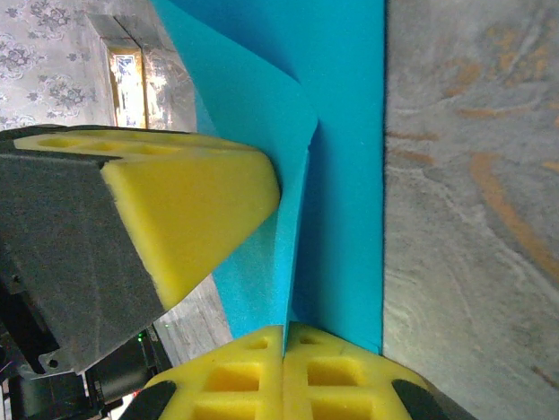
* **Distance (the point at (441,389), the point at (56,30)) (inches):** 26
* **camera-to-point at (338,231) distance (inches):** 3
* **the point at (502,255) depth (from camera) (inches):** 2
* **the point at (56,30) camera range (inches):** 20
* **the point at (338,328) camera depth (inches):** 3
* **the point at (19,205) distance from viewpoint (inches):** 3
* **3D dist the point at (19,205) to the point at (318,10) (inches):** 3
